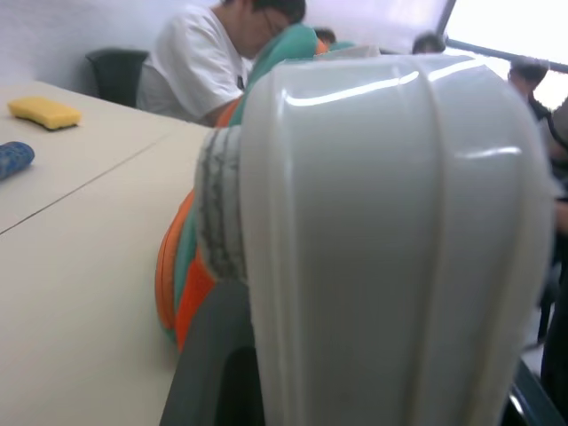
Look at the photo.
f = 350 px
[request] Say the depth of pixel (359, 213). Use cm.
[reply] 5 cm
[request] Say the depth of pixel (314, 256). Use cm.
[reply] 5 cm
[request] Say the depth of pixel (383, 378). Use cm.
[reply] 5 cm
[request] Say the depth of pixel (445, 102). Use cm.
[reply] 5 cm
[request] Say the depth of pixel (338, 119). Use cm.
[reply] 5 cm
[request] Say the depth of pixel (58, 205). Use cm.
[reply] 37 cm
